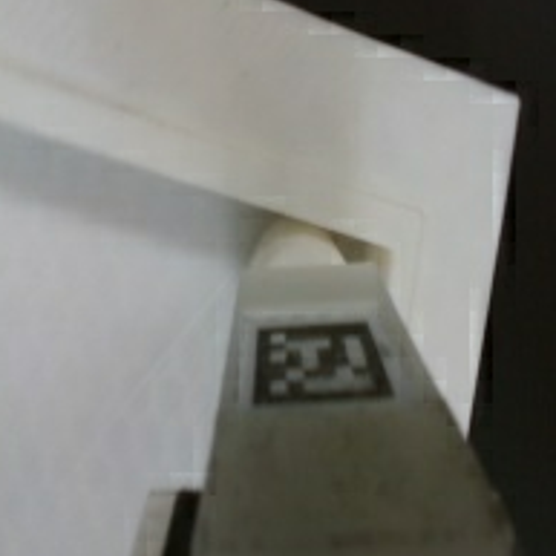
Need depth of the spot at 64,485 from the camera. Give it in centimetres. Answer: I'd say 14.6 cm.
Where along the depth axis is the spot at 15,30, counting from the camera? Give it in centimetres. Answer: About 10.3 cm from the camera.
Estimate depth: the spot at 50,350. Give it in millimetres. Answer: It's about 140 mm away.
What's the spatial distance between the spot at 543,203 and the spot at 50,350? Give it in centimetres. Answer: My estimate is 15.7 cm.
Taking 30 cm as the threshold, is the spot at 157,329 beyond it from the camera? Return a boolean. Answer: False
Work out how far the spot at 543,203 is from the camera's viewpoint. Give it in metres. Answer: Depth: 0.146 m.
